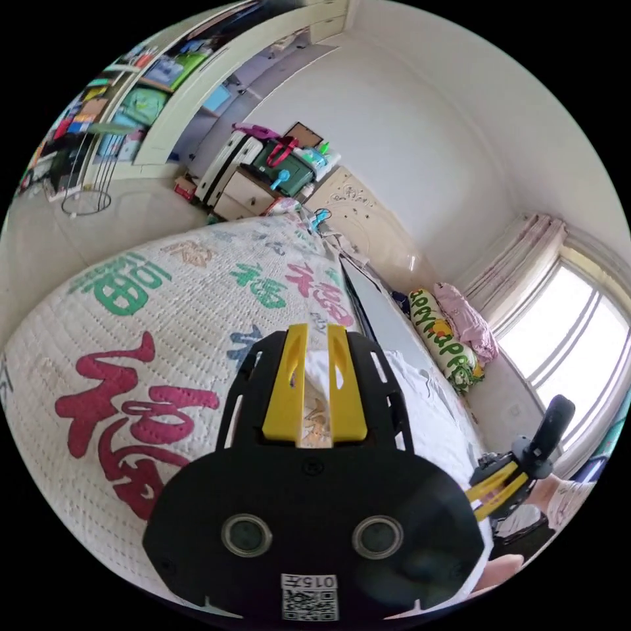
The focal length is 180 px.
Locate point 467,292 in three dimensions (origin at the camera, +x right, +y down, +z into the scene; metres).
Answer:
(2.667, -0.512, 2.620)

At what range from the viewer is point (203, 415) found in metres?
0.178

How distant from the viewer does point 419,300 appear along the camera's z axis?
2.498 metres

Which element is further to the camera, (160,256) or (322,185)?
(322,185)

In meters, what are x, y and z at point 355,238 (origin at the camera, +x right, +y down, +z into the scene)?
(0.587, -1.248, 2.591)

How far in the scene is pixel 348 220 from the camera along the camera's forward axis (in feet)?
8.096

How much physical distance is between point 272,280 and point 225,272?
0.151 m

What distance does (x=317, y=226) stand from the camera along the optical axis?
200.0 cm

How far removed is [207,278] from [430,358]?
6.519 feet

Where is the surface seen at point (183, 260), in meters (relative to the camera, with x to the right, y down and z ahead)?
(-0.279, -0.127, 0.314)

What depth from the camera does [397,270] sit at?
2.865 m

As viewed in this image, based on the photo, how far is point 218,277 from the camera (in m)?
0.363

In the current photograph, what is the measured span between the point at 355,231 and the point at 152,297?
2.805 meters

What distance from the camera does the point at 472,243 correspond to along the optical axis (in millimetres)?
2565

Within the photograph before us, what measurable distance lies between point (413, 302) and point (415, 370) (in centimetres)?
215.5

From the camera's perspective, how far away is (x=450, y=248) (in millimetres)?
2683

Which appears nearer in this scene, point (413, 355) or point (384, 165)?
point (413, 355)

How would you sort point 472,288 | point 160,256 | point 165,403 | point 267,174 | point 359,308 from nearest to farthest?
point 165,403
point 160,256
point 359,308
point 267,174
point 472,288

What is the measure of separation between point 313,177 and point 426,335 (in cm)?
255.5

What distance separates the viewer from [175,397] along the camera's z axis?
0.546 feet

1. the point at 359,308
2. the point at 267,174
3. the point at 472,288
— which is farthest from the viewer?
the point at 472,288

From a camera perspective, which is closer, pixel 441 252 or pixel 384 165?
pixel 384 165

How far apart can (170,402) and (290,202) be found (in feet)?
6.860
